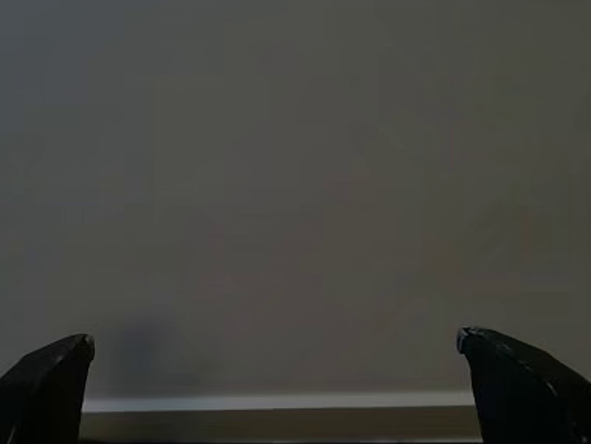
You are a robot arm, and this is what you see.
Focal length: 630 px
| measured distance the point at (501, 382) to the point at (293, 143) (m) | 0.400 |
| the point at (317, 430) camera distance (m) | 0.816 |
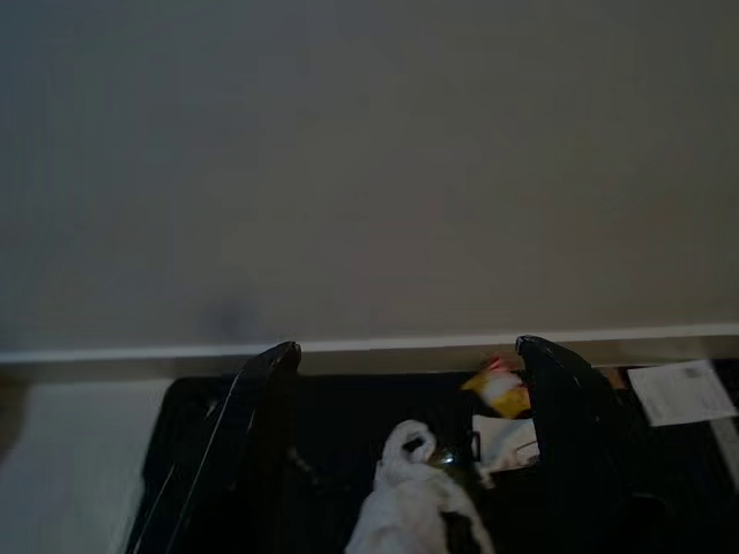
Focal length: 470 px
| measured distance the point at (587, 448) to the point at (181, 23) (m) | 0.408 |
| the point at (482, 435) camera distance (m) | 0.714 |
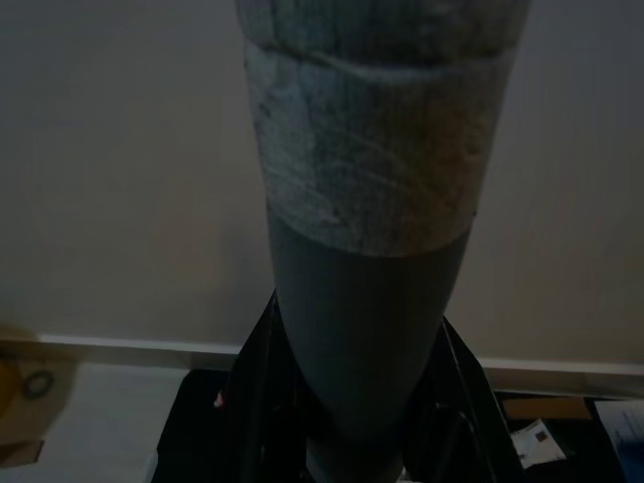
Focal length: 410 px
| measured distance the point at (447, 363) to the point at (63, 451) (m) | 0.992 |
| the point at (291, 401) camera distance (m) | 0.061 |
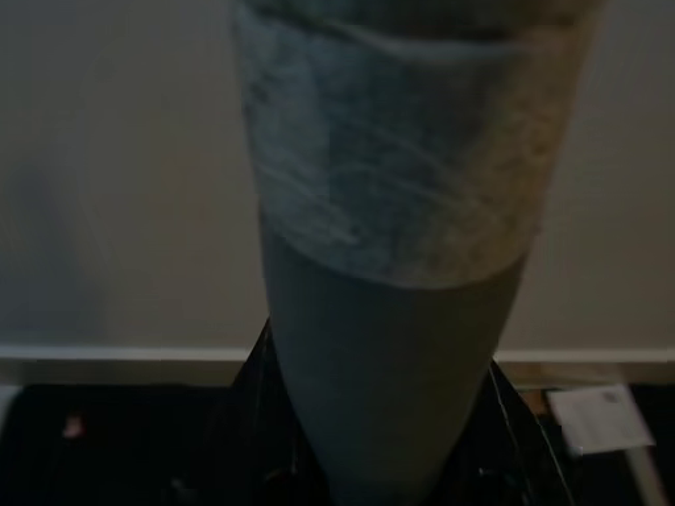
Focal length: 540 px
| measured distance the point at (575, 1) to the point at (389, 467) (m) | 0.054 |
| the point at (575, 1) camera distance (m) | 0.051 |
